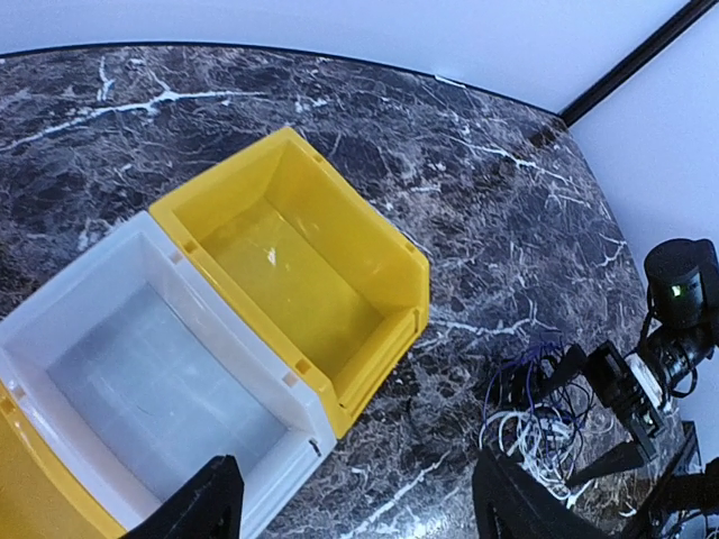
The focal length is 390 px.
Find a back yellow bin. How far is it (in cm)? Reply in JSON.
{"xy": [46, 485], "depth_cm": 16.1}
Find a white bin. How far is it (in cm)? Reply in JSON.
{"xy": [138, 375], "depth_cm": 22.5}
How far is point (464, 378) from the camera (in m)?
0.335
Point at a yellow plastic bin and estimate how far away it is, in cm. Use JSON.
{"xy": [318, 274], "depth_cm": 31.1}
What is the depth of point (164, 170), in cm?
29.1
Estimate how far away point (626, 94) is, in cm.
61.7
